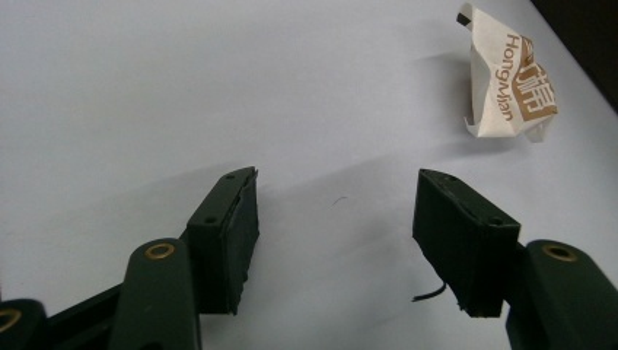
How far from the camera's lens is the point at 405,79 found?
13.9 centimetres

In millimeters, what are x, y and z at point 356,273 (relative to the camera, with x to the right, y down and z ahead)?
(17, 35, 112)

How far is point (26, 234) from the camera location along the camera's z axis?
0.099 meters

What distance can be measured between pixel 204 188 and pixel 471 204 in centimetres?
8.4

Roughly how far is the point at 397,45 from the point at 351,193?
73 mm

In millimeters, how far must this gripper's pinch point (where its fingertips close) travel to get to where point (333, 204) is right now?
6

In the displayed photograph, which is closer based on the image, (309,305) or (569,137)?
(309,305)

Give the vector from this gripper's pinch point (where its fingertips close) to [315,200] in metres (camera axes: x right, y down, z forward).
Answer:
(-0.007, 0.002, 0.004)

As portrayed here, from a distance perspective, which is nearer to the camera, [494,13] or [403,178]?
[403,178]

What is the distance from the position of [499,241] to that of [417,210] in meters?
0.029

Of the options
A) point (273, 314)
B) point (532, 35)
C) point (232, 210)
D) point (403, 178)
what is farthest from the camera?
point (532, 35)

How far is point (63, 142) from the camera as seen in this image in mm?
109

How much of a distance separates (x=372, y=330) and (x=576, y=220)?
100mm

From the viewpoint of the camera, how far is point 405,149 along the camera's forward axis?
129 mm

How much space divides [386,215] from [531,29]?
0.423ft

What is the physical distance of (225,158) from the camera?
116mm

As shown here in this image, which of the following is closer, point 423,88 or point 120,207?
point 120,207

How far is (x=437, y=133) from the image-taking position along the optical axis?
0.439ft

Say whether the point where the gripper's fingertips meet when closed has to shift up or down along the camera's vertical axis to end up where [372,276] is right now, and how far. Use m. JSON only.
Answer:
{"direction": "down", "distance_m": 0.029}

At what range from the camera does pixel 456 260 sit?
75 millimetres

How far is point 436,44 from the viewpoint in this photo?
14.7cm

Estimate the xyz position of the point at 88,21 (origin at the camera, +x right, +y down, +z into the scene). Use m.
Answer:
(-0.086, -0.060, 0.122)

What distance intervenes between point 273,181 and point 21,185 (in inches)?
3.24

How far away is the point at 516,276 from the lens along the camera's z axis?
0.213ft

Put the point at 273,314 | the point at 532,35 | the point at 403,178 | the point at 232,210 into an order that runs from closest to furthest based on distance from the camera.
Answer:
1. the point at 232,210
2. the point at 273,314
3. the point at 403,178
4. the point at 532,35

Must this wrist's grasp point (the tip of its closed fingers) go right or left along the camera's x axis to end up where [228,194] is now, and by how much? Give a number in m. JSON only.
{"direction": "left", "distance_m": 0.030}

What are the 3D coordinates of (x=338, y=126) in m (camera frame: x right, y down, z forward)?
(0.012, -0.020, 0.127)
